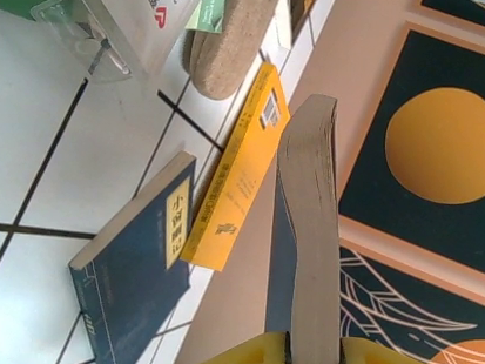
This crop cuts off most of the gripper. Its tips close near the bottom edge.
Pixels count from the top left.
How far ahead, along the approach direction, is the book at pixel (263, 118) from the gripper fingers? 399mm
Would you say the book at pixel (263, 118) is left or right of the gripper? left
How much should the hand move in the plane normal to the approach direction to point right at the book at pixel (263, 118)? left: 44mm; down: 74mm
